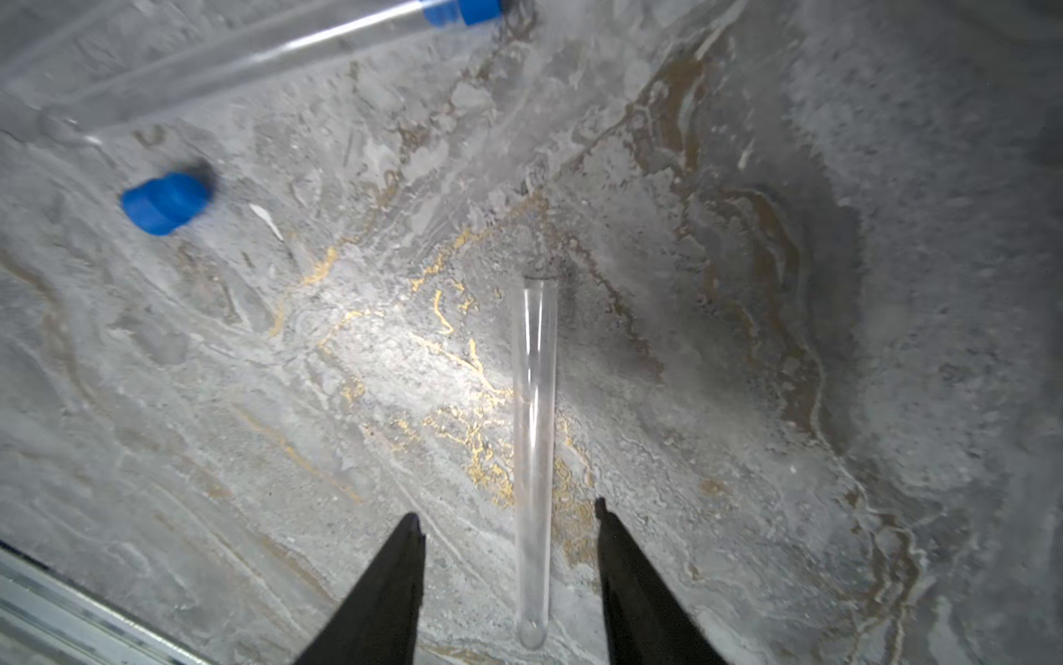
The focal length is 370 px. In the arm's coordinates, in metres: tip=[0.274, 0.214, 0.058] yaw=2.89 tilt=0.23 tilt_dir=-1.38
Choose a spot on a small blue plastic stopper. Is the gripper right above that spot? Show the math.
Small blue plastic stopper: at (160, 204)
Spot straight below the gripper: (530, 432)
Gap right in the image ~ -0.119 m
Gap up in the image ~ 0.078 m
Image right, in the arm's axes = (cos(yaw), sin(yaw)) = (cos(2.89), sin(2.89)) = (-0.969, 0.249)
Image up, in the arm's axes = (-sin(yaw), cos(yaw)) = (-0.249, -0.969)
Move = gap right * image right + gap up * image up = -0.119 * (-0.969, 0.249) + 0.078 * (-0.249, -0.969) = (0.096, -0.105) m
Target = tip + move = (0.274, 0.214) + (0.096, -0.105) = (0.370, 0.109) m
Distance to move = sqrt(0.096**2 + (-0.105)**2) = 0.142 m
Lined up (within 0.02 m)? 0.142 >= 0.02, so no
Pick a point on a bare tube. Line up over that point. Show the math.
Bare tube: at (537, 292)
Spot straight below the gripper: (530, 432)
Gap right in the image ~ 0.002 m
Gap up in the image ~ 0.051 m
Image right, in the arm's axes = (cos(yaw), sin(yaw)) = (cos(2.89), sin(2.89)) = (-0.969, 0.249)
Image up, in the arm's axes = (-sin(yaw), cos(yaw)) = (-0.249, -0.969)
Move = gap right * image right + gap up * image up = 0.002 * (-0.969, 0.249) + 0.051 * (-0.249, -0.969) = (-0.015, -0.049) m
Target = tip + move = (0.274, 0.214) + (-0.015, -0.049) = (0.259, 0.165) m
Distance to move = sqrt((-0.015)**2 + (-0.049)**2) = 0.051 m
Lined up before the move (within 0.02 m)? 0.051 >= 0.02, so no
